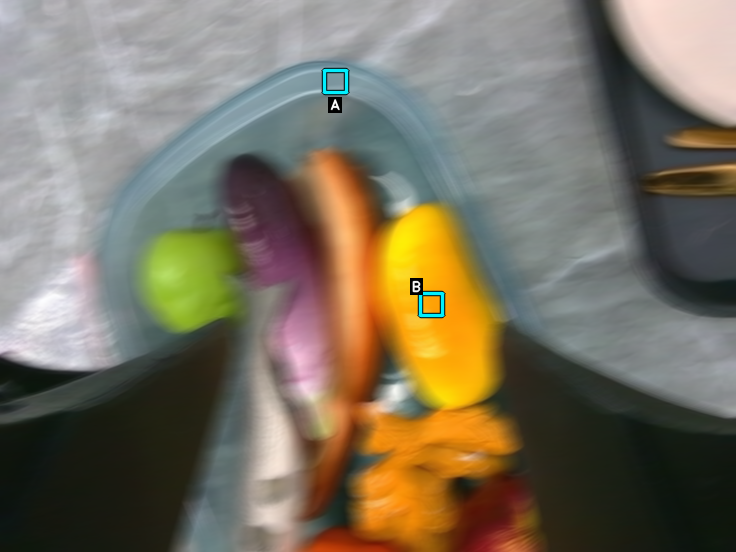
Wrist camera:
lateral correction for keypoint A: left: 0.017 metres
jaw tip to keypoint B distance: 0.103 metres
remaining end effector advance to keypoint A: 0.136 metres
